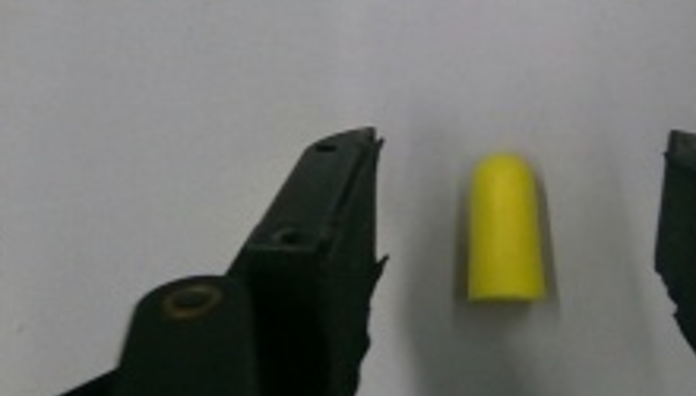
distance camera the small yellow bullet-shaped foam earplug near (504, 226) Roughly 11.3 centimeters.
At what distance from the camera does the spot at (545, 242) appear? Roughly 11.9 centimeters.
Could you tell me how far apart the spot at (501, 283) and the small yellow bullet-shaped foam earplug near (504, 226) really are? Roughly 0.9 centimeters.
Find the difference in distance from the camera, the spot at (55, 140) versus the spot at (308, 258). Roughly 7.1 centimeters.
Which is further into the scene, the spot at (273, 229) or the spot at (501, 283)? The spot at (501, 283).
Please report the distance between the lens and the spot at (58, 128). Roughly 14.0 centimeters.
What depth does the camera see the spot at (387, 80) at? Roughly 12.8 centimeters.
